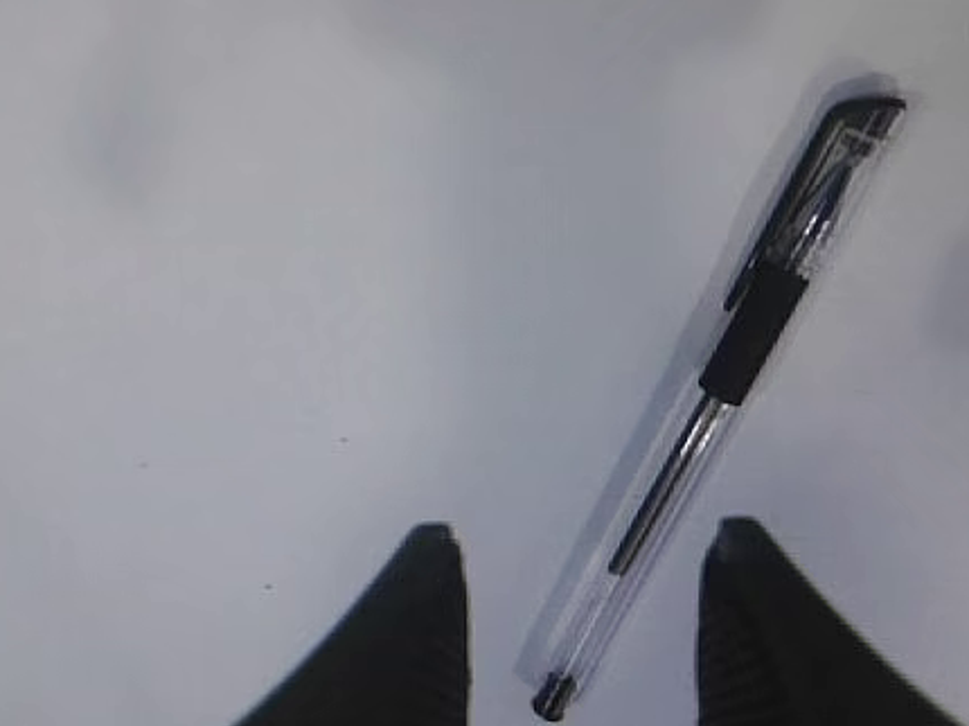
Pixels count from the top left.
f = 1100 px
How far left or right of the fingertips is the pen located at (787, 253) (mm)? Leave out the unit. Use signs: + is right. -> 43
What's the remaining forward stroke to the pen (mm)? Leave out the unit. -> 103
